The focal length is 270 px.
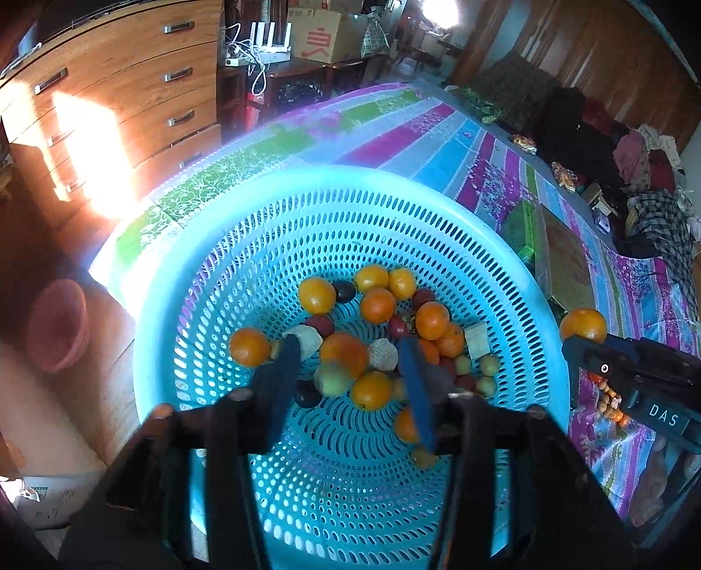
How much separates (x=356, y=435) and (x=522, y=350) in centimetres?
18.8

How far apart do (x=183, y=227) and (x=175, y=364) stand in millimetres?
212

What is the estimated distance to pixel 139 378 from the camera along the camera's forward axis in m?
0.095

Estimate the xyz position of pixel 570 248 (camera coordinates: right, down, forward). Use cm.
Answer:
(35.8, -4.8, 31.7)

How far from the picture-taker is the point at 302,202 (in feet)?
0.754

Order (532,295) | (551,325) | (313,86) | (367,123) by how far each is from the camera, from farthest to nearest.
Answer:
1. (313,86)
2. (367,123)
3. (532,295)
4. (551,325)

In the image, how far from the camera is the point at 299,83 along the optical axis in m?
1.003

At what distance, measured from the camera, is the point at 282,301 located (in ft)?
0.856

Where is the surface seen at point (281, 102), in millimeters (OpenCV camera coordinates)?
(-296, -800, 1005)

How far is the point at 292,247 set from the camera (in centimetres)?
25.4

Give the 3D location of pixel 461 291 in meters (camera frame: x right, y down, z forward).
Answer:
(0.135, 0.015, 0.295)

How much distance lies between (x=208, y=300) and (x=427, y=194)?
9.06 inches

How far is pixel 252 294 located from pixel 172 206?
17.9 centimetres

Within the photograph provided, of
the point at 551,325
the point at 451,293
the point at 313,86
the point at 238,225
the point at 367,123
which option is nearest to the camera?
the point at 238,225

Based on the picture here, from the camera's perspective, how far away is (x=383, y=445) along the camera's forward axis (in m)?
0.212

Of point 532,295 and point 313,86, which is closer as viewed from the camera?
point 532,295

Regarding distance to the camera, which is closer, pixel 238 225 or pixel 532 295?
pixel 238 225

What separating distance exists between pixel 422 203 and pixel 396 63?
4.172 metres

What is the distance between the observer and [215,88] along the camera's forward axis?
0.732 metres

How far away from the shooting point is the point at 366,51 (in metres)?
1.290

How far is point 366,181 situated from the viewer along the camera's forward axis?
0.815ft

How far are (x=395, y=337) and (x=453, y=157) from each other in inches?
20.12
